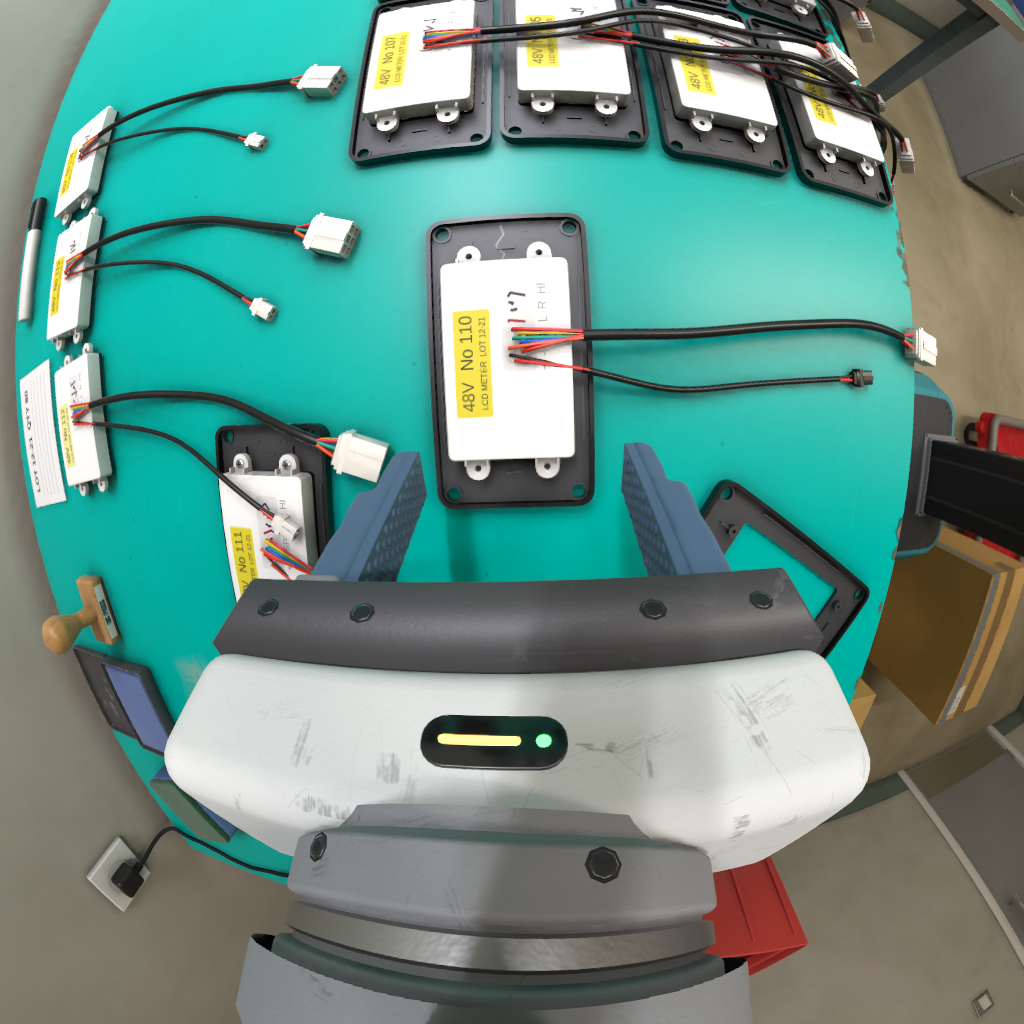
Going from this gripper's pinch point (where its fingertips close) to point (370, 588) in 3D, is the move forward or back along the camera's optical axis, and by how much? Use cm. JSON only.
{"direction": "back", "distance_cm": 8.4}

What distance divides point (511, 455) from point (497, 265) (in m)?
0.088

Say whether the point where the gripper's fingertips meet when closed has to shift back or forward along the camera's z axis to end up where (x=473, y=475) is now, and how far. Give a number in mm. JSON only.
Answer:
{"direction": "forward", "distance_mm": 46}

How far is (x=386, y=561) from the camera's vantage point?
0.122 meters

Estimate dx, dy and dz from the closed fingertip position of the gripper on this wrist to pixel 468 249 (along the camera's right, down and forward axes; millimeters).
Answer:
(-24, -108, 18)

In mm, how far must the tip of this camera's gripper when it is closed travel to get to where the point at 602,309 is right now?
97

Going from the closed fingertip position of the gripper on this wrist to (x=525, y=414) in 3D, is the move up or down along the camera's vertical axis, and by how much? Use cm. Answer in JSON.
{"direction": "up", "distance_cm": 2.8}

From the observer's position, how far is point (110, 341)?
20.7 cm

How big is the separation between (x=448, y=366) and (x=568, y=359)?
5.4cm

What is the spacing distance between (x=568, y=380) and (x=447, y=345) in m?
0.057

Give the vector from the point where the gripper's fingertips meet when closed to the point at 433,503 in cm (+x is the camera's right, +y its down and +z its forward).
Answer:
(-4.4, 1.2, 6.2)

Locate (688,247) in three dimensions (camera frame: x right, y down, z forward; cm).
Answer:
(9.0, -13.4, 18.3)

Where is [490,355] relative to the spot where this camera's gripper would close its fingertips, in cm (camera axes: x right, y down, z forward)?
(-1.3, -5.4, 2.4)

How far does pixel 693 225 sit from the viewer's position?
179 millimetres

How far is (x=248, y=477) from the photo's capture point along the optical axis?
0.209 meters

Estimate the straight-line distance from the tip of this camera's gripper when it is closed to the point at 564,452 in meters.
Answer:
0.041

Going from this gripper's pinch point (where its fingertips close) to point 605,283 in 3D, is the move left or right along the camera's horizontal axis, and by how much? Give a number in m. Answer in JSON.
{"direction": "right", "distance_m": 0.042}

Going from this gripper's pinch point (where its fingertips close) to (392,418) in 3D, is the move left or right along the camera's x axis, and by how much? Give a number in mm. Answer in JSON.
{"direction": "left", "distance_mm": 65}

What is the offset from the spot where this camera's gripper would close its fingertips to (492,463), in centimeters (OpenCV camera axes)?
(-1.3, -0.8, 5.2)

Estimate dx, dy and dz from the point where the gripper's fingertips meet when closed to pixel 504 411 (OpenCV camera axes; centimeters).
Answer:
(-0.7, -2.9, 3.0)
